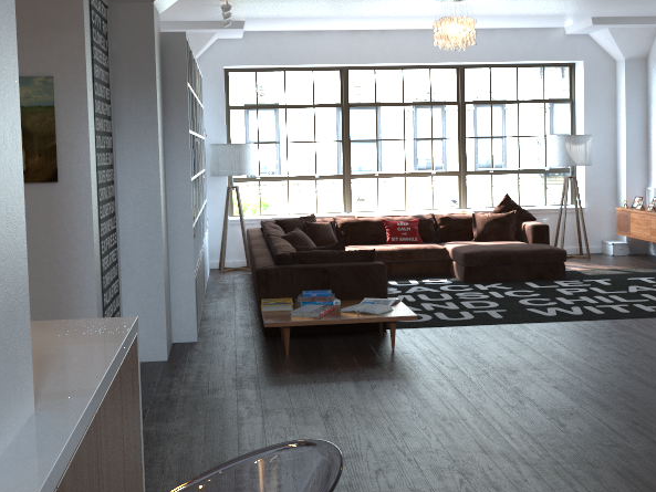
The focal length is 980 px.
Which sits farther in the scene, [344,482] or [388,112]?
[388,112]

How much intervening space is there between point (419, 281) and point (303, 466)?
9.19 metres

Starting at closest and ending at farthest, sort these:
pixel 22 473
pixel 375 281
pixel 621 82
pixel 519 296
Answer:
pixel 22 473
pixel 375 281
pixel 519 296
pixel 621 82

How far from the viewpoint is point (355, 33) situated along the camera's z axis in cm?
1245

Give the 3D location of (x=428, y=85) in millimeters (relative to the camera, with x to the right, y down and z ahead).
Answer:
(1344, -2140, 12990)

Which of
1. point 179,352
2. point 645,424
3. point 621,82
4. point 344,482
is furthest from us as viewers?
point 621,82

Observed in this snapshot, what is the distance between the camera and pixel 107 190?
6.33 meters

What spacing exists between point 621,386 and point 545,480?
5.93 ft

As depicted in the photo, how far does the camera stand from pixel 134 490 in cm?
351

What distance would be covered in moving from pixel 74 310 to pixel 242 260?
22.5 ft

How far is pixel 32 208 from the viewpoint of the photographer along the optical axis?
5651 mm

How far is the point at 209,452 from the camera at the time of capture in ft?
16.1

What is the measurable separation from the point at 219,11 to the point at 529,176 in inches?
197

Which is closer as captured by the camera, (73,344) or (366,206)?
(73,344)

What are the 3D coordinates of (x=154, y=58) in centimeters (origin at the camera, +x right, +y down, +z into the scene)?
(-122, -132, 688)

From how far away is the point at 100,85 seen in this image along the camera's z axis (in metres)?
6.11

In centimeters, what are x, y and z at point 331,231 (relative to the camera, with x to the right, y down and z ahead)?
(4, -17, 1144)

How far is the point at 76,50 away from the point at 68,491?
12.8ft

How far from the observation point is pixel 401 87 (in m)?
13.0

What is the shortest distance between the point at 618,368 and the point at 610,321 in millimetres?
1750

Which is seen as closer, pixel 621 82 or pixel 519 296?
pixel 519 296

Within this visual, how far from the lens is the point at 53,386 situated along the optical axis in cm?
271

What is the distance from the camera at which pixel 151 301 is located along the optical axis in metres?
7.05
